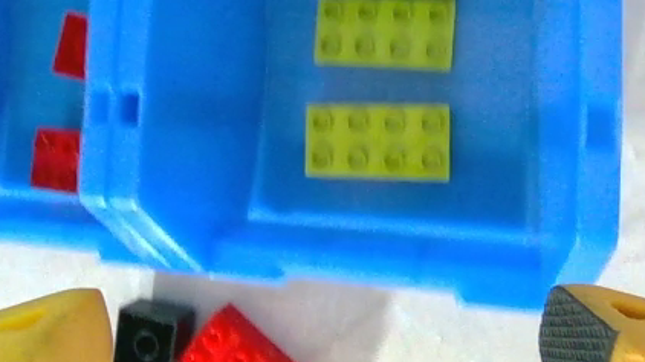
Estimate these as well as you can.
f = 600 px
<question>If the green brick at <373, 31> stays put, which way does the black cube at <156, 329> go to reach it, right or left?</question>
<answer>right</answer>
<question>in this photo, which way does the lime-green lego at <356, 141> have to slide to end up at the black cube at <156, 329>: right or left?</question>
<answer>left</answer>
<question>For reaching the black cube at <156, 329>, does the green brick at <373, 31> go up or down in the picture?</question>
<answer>down</answer>
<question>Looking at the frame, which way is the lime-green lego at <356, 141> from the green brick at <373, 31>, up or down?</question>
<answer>down</answer>
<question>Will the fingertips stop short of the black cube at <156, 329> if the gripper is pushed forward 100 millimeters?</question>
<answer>yes</answer>
